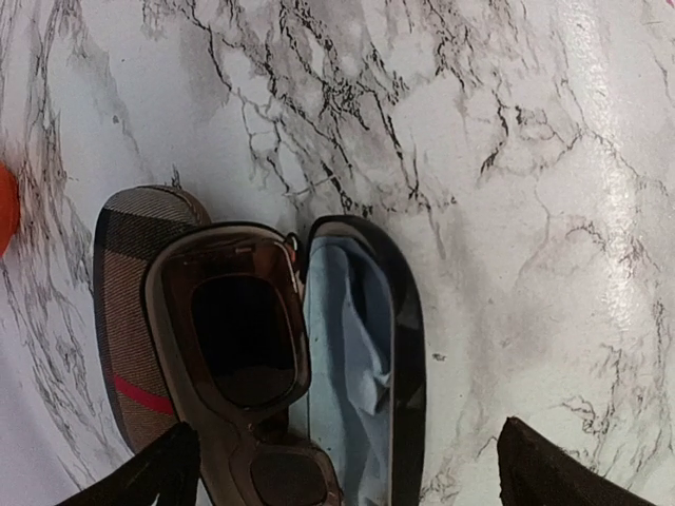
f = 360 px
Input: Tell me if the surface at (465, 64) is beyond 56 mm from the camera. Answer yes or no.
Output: Yes.
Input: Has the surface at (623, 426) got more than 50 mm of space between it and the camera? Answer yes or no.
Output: Yes.
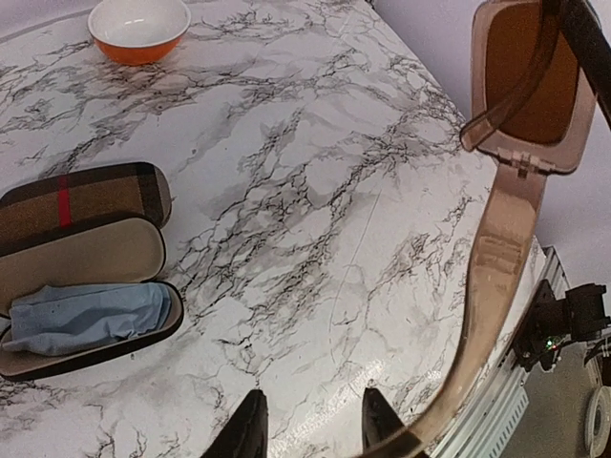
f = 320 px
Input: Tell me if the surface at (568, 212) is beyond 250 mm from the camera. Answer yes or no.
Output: Yes.
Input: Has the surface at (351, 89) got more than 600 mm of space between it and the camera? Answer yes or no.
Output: No.
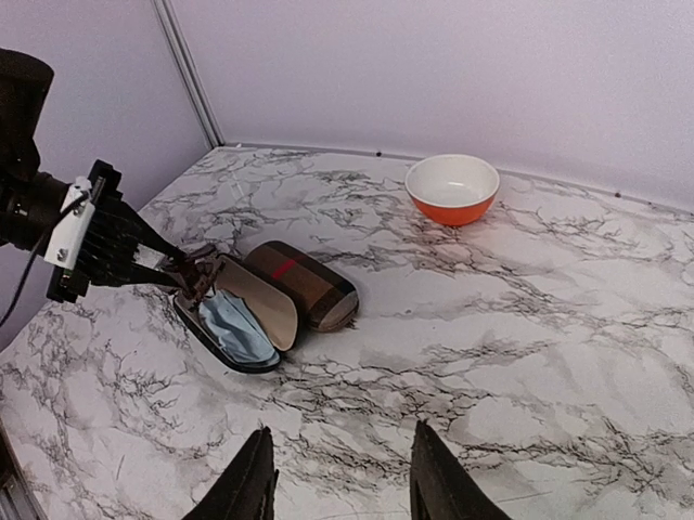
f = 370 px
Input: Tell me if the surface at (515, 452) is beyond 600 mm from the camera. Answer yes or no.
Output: No.
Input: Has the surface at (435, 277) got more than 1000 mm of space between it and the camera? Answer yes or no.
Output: No.
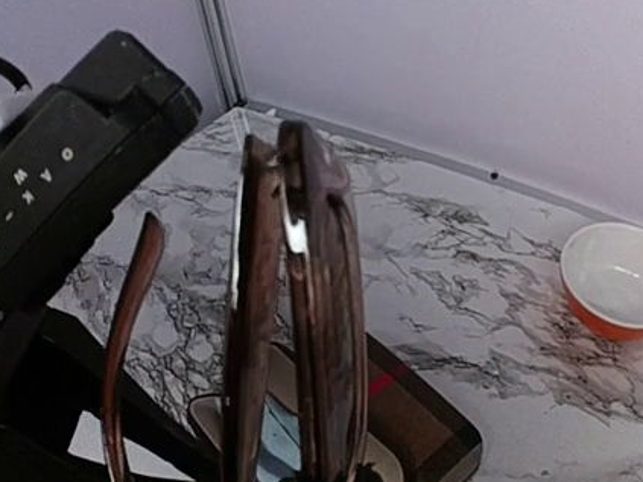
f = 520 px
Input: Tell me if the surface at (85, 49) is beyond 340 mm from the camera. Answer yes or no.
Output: Yes.
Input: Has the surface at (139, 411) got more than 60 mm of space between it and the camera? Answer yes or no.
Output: Yes.
